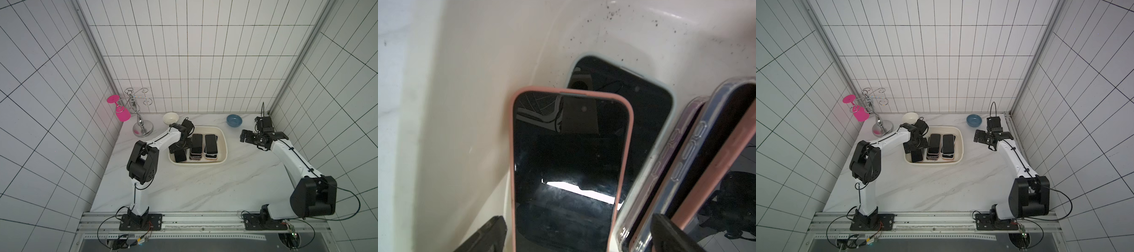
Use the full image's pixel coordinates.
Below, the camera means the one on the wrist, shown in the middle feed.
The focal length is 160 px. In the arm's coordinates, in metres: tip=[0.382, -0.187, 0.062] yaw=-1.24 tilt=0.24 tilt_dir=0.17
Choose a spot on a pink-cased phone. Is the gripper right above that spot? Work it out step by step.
Pink-cased phone: pixel (570, 176)
Going straight down, the gripper lands at: (570, 197)
Error right in the picture ~ -0.001 m
Error up in the picture ~ 0.016 m
Picture right, in the arm's axes = (cos(yaw), sin(yaw)) = (cos(-1.24), sin(-1.24)) = (0.325, -0.946)
Picture up, in the arm's axes = (-sin(yaw), cos(yaw)) = (0.946, 0.325)
Move = error right * picture right + error up * picture up = -0.001 * (0.325, -0.946) + 0.016 * (0.946, 0.325) = (0.015, 0.006) m
Goal = tip + move = (0.382, -0.187) + (0.015, 0.006) = (0.397, -0.181) m
Distance to move = sqrt(0.015**2 + 0.006**2) = 0.016 m
Lined up (within 0.02 m)? 0.016 < 0.02, so yes
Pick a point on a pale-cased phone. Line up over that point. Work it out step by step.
Pale-cased phone: pixel (644, 109)
Going straight down, the gripper lands at: (570, 197)
Error right in the picture ~ 0.051 m
Error up in the picture ~ 0.061 m
Picture right, in the arm's axes = (cos(yaw), sin(yaw)) = (cos(-1.24), sin(-1.24)) = (0.325, -0.946)
Picture up, in the arm's axes = (-sin(yaw), cos(yaw)) = (0.946, 0.325)
Move = error right * picture right + error up * picture up = 0.051 * (0.325, -0.946) + 0.061 * (0.946, 0.325) = (0.074, -0.028) m
Goal = tip + move = (0.382, -0.187) + (0.074, -0.028) = (0.456, -0.215) m
Distance to move = sqrt(0.074**2 + (-0.028)**2) = 0.079 m
Lined up to begin with (within 0.02 m)? 0.079 >= 0.02, so no
